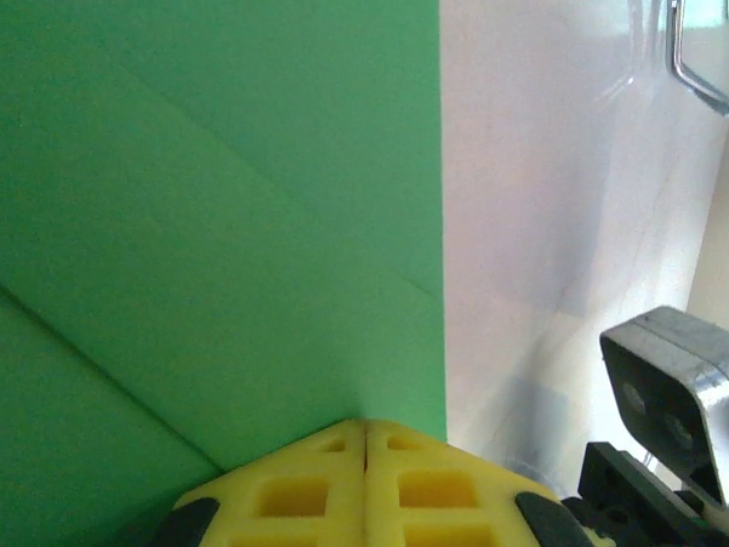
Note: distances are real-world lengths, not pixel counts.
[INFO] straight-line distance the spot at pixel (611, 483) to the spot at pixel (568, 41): 0.153 metres
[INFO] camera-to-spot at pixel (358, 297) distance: 0.087 metres
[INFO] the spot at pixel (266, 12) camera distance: 0.060 metres
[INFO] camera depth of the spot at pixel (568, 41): 0.132 metres
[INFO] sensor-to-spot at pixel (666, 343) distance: 0.133 metres
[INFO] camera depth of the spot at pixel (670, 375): 0.124 metres
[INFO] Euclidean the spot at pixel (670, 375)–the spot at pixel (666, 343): 0.012 metres
